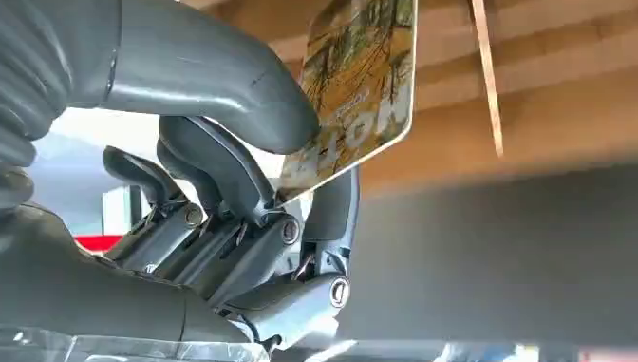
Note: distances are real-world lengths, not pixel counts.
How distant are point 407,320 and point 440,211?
0.076 m

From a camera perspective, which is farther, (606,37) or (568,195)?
(568,195)

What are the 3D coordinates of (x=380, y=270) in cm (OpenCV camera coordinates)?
(4.3, 6.4, 29.0)

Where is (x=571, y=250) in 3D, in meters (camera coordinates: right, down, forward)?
(0.144, 0.040, 0.234)

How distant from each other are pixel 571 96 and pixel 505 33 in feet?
0.227

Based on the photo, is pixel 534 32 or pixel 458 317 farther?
pixel 458 317

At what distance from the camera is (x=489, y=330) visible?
0.242 metres

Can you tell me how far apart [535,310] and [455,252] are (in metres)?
0.056

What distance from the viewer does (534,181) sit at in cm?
25.5

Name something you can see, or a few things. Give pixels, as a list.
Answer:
- card (360,70)

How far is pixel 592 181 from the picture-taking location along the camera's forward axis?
23.9 cm

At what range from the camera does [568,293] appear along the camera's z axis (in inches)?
8.99

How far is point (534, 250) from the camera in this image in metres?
0.243

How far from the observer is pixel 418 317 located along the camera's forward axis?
26.5 centimetres

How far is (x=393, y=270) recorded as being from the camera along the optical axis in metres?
0.285

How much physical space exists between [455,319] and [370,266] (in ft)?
0.222

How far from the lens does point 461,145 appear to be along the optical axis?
0.234 meters
